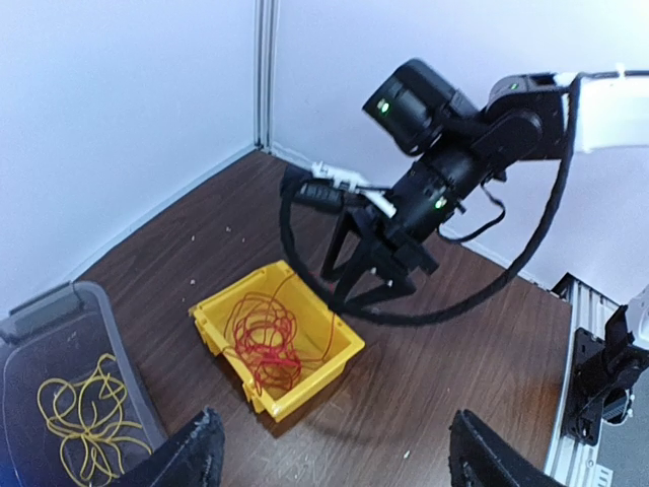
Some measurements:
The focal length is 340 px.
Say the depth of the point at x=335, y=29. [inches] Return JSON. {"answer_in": 20.0}
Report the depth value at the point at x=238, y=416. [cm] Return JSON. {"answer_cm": 34.2}
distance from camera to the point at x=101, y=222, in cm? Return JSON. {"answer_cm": 47.2}
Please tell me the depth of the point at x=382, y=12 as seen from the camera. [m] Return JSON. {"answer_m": 0.450}
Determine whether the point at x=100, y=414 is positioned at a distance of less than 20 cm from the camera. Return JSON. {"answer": false}
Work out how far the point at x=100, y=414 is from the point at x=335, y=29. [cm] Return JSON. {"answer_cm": 66.7}
